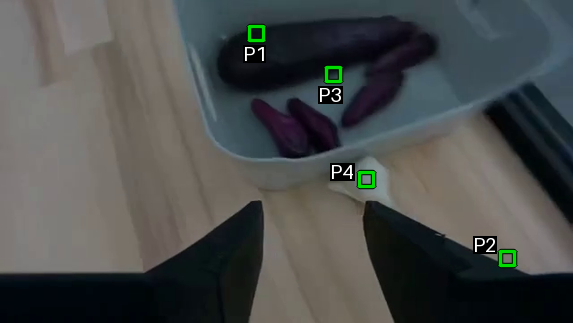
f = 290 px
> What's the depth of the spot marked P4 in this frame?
The depth of the spot marked P4 is 0.20 meters.
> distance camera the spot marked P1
Seen from the camera, the spot marked P1 lies at a depth of 0.21 meters.
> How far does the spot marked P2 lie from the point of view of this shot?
The spot marked P2 appears at a camera distance of 0.19 meters.
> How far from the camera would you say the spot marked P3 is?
From the look of it, the spot marked P3 is 0.23 meters from the camera.
